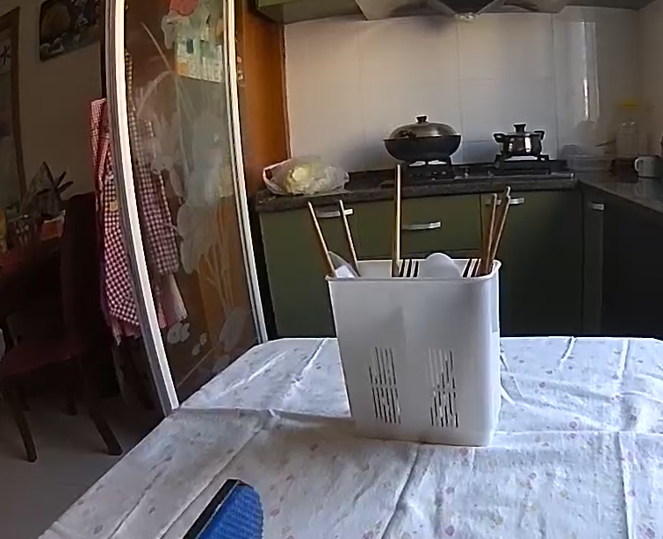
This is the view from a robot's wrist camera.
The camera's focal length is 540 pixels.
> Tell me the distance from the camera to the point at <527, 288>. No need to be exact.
~7 feet
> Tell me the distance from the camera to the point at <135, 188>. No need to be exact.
~4 feet
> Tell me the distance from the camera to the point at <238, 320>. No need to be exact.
~7 feet
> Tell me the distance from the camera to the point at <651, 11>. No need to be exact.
~7 feet
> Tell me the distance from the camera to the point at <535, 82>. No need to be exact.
~8 feet
